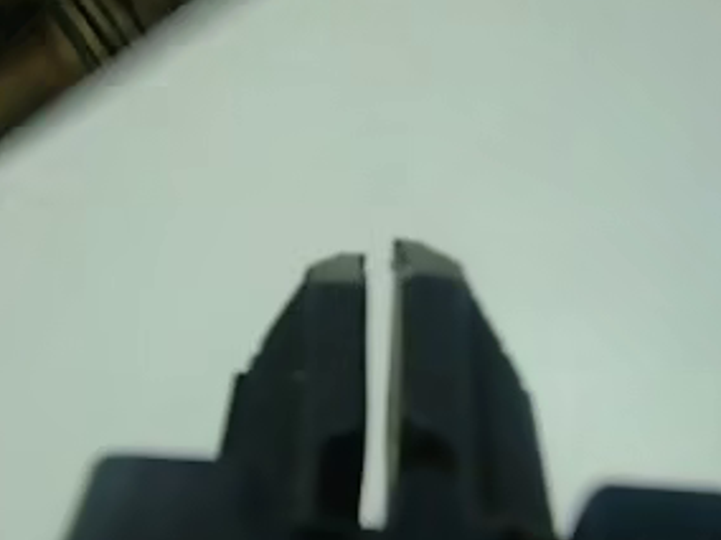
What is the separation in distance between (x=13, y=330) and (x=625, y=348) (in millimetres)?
360

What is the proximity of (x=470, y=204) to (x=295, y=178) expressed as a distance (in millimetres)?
124

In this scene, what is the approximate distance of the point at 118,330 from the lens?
416mm

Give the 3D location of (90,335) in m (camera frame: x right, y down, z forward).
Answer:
(-0.152, 0.038, 0.423)

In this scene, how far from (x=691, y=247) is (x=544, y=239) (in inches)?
2.43

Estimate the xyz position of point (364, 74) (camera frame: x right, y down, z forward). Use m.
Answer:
(0.003, -0.127, 0.503)

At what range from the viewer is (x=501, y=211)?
35.8cm

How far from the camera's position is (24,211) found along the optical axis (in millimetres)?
564

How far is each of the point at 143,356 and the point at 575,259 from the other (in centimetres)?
22.3

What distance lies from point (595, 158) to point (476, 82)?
0.363 ft

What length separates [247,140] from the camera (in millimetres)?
505

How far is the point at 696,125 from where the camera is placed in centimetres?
34.8

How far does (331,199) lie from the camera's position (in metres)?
0.421

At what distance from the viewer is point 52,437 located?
1.230ft

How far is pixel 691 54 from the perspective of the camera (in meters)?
0.385

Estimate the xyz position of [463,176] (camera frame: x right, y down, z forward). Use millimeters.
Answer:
(53, -48, 388)

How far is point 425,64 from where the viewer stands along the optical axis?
0.481m

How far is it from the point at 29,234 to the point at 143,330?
0.183 meters
